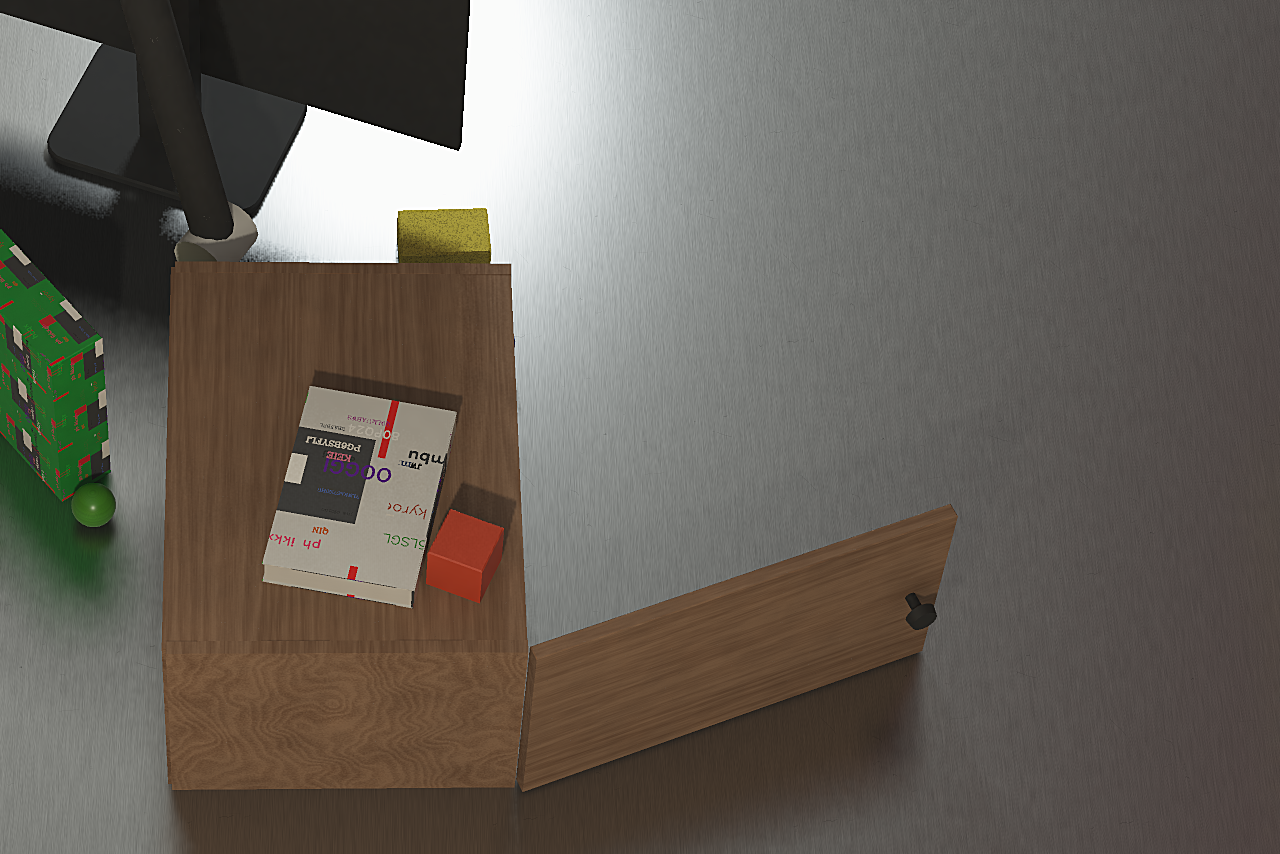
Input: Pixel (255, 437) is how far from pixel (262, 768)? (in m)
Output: About 0.28 m
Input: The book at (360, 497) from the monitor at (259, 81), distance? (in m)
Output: About 0.60 m
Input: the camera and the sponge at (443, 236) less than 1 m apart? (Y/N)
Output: N
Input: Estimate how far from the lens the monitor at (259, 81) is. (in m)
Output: About 3.48 m
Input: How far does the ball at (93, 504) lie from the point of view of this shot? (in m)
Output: About 3.27 m
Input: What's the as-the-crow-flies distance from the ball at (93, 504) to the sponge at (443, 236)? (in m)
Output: About 0.44 m
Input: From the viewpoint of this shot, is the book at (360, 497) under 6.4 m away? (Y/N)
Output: Y
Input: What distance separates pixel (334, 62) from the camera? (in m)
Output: About 3.42 m
